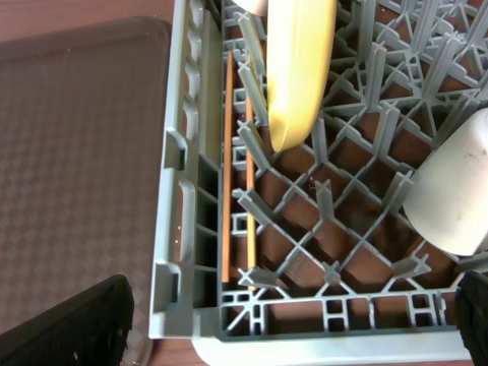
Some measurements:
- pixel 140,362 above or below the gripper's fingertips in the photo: Below.
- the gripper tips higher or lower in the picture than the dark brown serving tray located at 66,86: Lower.
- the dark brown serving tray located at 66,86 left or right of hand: Left.
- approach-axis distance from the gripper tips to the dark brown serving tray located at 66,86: 13.3 inches.
